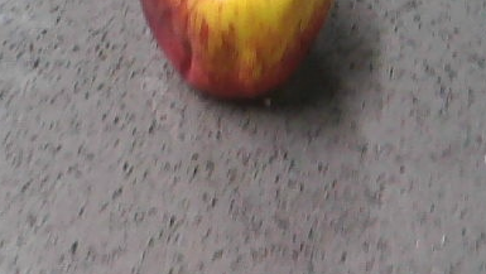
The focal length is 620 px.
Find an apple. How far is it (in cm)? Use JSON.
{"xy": [236, 17], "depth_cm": 21.0}
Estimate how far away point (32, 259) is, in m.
0.241
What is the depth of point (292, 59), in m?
0.232
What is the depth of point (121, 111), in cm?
25.7
